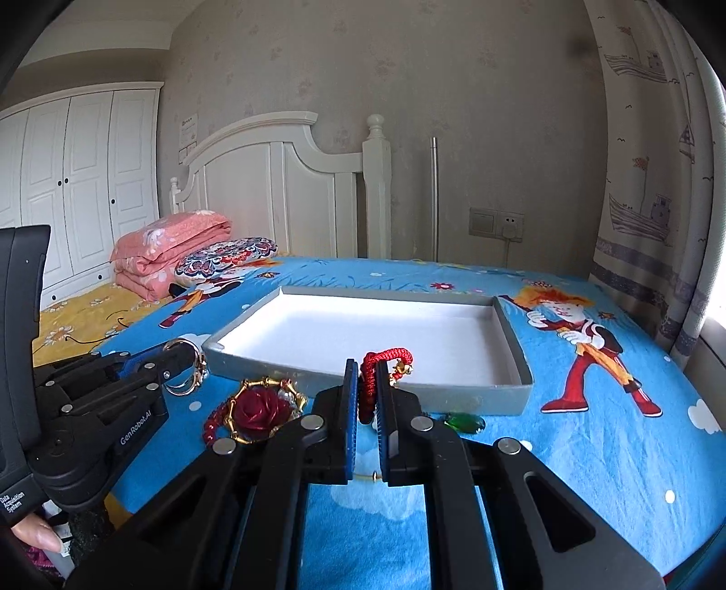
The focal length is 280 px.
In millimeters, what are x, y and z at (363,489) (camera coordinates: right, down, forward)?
(-1, 116, 144)

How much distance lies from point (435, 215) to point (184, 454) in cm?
80.5

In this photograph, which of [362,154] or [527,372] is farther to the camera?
[362,154]

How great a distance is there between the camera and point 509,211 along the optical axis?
75.1 cm

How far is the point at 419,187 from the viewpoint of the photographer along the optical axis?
33.75 inches

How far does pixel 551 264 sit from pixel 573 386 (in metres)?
0.69

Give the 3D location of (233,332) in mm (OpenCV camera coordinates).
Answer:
(-147, 36, 287)

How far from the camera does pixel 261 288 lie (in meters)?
0.47

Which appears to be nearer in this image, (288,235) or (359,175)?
(359,175)

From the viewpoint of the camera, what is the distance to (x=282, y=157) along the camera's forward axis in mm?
1002

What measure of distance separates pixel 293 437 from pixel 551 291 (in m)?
0.51

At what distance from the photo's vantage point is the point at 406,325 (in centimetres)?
32.7

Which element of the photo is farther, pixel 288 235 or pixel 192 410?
pixel 288 235

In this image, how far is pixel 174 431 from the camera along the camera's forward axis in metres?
0.17

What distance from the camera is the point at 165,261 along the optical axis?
945 mm

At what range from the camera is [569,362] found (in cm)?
24.0

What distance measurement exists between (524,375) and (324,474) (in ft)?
0.64

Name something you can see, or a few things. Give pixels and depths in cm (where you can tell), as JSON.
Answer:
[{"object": "green stone", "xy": [463, 422], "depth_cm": 18.3}, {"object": "red cord bracelet", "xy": [390, 354]}]
